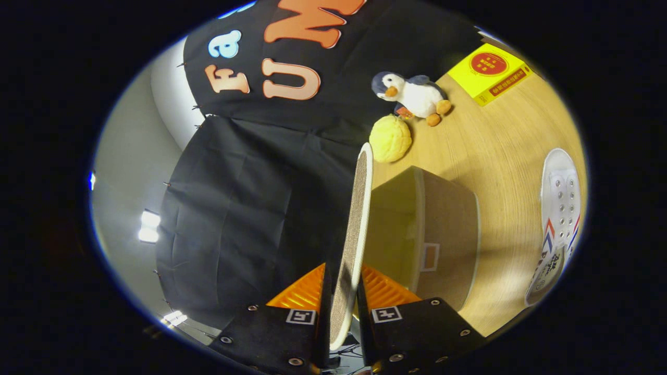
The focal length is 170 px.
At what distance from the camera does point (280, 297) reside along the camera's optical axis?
8.1cm

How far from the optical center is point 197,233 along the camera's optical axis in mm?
825

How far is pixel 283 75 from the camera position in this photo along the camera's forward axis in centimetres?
60.3

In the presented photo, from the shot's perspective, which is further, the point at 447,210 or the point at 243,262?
the point at 243,262

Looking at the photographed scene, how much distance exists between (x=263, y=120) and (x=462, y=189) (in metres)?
1.253

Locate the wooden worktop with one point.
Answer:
[501,151]

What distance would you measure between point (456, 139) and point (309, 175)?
935 millimetres

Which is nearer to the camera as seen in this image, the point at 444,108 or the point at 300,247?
the point at 444,108

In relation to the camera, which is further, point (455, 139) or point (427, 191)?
point (455, 139)

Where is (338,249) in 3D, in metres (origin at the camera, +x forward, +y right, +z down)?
(1.111, -0.002, 0.434)

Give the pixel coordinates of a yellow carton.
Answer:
(489, 73)

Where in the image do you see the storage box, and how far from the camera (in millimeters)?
(437,234), 171 millimeters

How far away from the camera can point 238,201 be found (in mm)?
961

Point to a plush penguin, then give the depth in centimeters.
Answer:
(414, 96), 34.7 centimeters

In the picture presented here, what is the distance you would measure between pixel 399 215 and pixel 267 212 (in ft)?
2.829

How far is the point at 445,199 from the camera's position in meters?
0.193

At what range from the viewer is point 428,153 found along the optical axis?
412mm

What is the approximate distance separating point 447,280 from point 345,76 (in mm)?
838

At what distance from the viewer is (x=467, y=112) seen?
0.895 ft

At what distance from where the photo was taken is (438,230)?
0.172 meters

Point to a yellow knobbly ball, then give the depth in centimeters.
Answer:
[391, 138], 47.0 centimeters

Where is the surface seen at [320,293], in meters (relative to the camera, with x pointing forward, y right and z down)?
(0.090, -0.012, 0.071)
